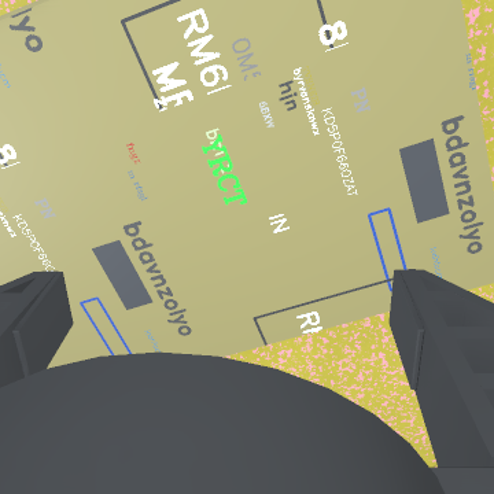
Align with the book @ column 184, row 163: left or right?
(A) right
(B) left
(B)
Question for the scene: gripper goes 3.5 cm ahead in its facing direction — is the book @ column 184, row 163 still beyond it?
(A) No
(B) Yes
(B)
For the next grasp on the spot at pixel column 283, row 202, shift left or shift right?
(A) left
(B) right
(B)
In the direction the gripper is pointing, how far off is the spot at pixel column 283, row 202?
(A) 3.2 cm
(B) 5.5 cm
(B)
